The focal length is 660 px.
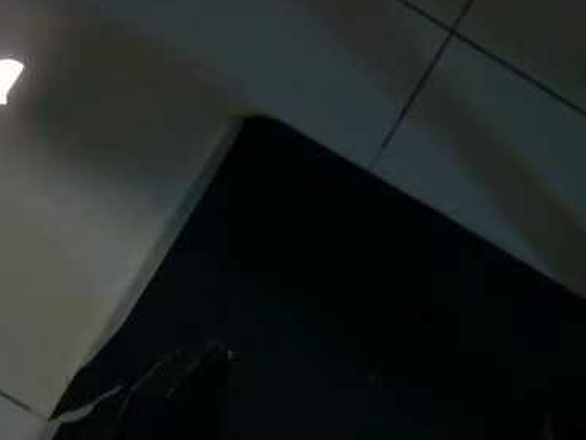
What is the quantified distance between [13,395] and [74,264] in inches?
5.26

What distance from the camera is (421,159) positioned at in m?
0.696

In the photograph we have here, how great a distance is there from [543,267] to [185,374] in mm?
647

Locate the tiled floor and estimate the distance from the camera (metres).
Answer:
[34,209], 0.664 metres

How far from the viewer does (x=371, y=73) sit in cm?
71.8

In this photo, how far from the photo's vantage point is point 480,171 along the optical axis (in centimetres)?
69.7

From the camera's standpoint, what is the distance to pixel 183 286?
65.2cm

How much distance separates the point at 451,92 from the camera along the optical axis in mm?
719

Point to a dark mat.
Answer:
(374, 370)

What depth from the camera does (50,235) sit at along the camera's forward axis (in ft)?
2.161

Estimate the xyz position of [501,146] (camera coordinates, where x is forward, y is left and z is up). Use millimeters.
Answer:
(707, -231, 81)

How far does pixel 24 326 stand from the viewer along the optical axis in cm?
63.7

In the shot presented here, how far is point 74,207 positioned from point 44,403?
0.189 metres

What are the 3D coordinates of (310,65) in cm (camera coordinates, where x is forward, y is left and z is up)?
(71.7, -2.1, 16.6)

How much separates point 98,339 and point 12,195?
0.166 meters

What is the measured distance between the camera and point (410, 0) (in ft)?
2.450
